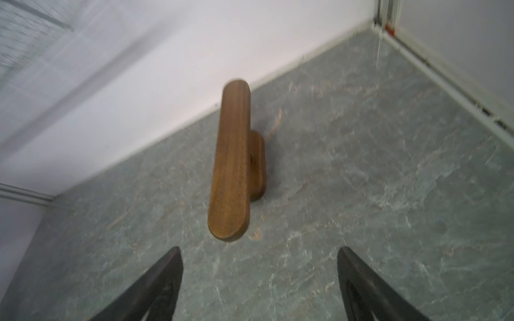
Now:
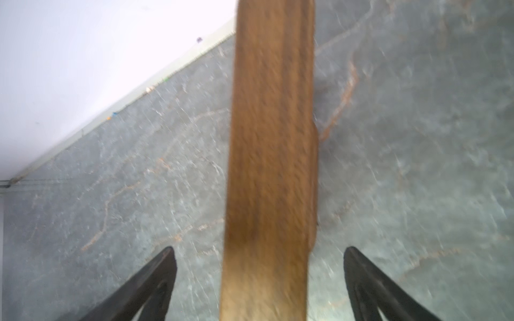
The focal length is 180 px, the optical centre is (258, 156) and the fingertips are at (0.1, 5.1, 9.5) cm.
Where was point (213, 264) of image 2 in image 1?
[201, 213]
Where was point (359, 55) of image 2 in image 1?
[284, 106]
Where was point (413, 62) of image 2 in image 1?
[303, 107]
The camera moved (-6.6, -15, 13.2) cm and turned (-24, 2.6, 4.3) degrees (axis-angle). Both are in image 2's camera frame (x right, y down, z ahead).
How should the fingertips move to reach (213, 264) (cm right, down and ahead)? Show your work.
Match in image 1: (201, 213)
Lens distortion: small
With the camera's turn undone = (201, 213) rotated by (24, -2.6, -4.3) degrees = (196, 140)
Shift in y = 140 - 264 = -124 px
Pixels from centre = 140 - 156 = -16 px
Depth = (focal length * move down - pixels from centre * move ahead) / shift = (180 * (-15) - (-16) * 13.2) / (-124) = (-2700 - (-211.2)) / (-124) = -2488.8 / (-124) = 20.1 cm
Right of the camera ≈ -5.0 cm
Down from the camera ≈ 11.3 cm
From the fingertips = (right, down, depth) - fingertips = (-5.0, 11.3, 20.1) - (0.1, 5.1, 9.5) = (-5.1, 6.2, 10.6) cm
Between the fingers? no
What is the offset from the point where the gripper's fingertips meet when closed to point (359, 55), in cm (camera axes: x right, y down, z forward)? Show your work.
Match in image 1: (284, 106)
Lens distortion: small
With the camera's turn undone = (284, 106) rotated by (24, -2.6, -4.3) degrees = (273, 6)
Shift in x = 273 - 359 = -86 px
Pixels from centre = 273 - 258 = 15 px
Depth = (focal length * move right - pixels from centre * move ahead) / shift = (180 * (-6.6) - 15 * 13.2) / (-86) = (-1188 - 198) / (-86) = -1386 / (-86) = 16.1 cm
Right of the camera ≈ 9.0 cm
Down from the camera ≈ -8.3 cm
From the fingertips = (right, down, depth) - fingertips = (9.0, -8.3, 16.1) - (0.1, 5.1, 9.5) = (8.9, -13.4, 6.6) cm
Between the fingers? no
